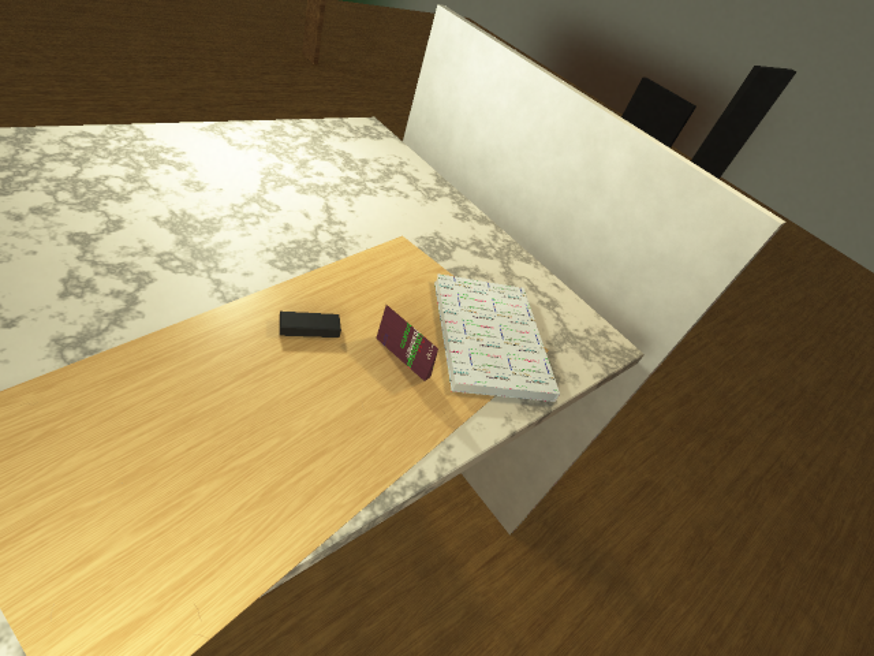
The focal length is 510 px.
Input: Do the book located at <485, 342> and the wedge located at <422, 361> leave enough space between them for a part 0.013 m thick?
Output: Yes.
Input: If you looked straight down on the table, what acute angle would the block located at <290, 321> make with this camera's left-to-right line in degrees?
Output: 13
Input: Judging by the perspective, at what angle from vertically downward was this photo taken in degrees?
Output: 49
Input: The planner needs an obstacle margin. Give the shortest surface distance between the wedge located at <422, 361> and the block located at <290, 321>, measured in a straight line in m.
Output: 0.050
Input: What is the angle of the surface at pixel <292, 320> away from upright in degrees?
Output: 88
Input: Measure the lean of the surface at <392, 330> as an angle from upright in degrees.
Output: 0
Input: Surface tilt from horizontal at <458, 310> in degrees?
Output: 0
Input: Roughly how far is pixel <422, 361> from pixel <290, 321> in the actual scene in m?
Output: 0.176
